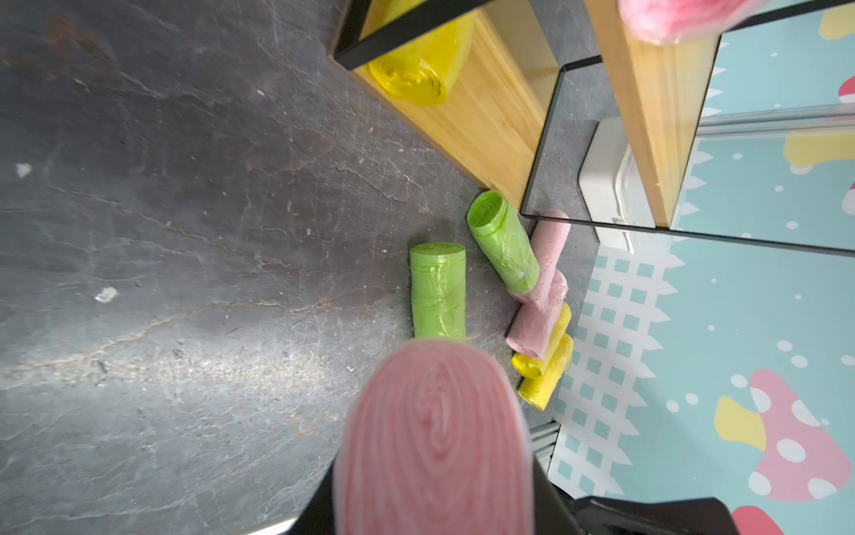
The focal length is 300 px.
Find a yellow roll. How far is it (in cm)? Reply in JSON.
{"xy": [535, 388], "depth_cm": 49.4}
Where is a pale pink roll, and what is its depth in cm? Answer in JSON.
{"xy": [530, 333], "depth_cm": 43.3}
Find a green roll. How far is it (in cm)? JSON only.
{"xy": [497, 229], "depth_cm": 31.9}
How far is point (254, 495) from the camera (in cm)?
22.5
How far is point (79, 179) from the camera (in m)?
0.140
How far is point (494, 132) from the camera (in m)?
0.336
